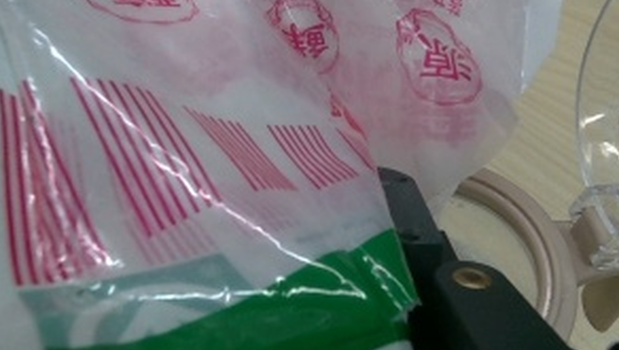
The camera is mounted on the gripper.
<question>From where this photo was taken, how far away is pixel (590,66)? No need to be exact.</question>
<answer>I'd say 0.12 metres.</answer>
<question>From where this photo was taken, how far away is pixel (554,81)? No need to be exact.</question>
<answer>I'd say 0.28 metres.</answer>
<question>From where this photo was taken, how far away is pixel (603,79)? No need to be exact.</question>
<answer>I'd say 0.12 metres.</answer>
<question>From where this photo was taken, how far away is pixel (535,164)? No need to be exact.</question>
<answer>I'd say 0.25 metres.</answer>
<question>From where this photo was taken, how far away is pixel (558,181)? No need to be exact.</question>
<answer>I'd say 0.24 metres.</answer>
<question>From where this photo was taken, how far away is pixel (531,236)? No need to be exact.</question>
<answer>I'd say 0.12 metres.</answer>
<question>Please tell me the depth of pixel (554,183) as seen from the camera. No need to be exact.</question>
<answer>0.24 metres, roughly.</answer>
